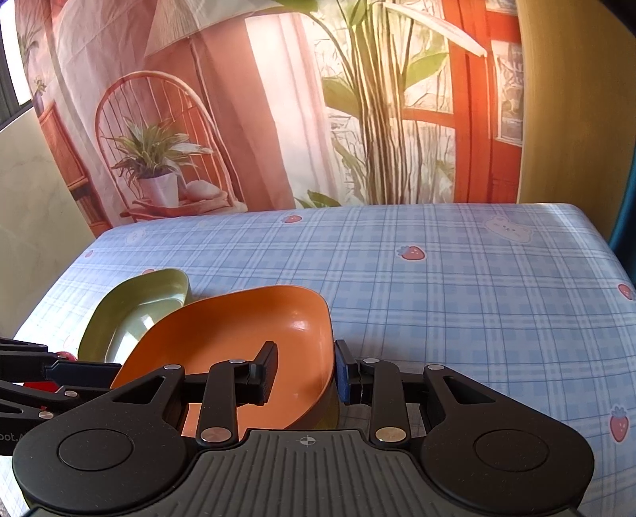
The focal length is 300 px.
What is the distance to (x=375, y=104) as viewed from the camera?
1.192 feet

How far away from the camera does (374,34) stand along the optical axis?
0.939 feet

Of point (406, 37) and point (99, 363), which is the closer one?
point (99, 363)

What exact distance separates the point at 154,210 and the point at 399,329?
2.205ft

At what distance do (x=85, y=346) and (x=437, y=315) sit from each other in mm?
368

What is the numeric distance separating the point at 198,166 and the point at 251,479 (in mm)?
601

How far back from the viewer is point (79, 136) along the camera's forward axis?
0.579 metres

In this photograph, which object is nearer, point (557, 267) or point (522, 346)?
point (522, 346)

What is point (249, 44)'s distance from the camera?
0.344 metres

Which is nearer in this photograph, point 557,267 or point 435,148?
point 557,267

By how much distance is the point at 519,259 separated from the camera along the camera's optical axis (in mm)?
258

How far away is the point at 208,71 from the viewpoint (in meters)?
0.391

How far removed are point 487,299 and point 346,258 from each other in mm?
155

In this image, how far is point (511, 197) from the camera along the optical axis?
354 millimetres

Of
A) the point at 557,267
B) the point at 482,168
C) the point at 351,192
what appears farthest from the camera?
the point at 351,192

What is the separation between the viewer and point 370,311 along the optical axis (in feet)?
0.852

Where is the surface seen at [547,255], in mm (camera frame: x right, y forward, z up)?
(269, 249, 25)

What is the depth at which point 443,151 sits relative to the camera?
0.367 meters

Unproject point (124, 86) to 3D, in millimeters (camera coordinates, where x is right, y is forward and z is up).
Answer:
(-376, 439, 400)

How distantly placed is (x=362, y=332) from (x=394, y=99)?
0.320 m

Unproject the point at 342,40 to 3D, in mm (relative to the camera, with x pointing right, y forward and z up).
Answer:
(51, 309, 324)

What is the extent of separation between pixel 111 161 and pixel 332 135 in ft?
1.906

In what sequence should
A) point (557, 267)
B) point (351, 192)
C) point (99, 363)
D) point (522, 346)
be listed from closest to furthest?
point (99, 363)
point (522, 346)
point (557, 267)
point (351, 192)
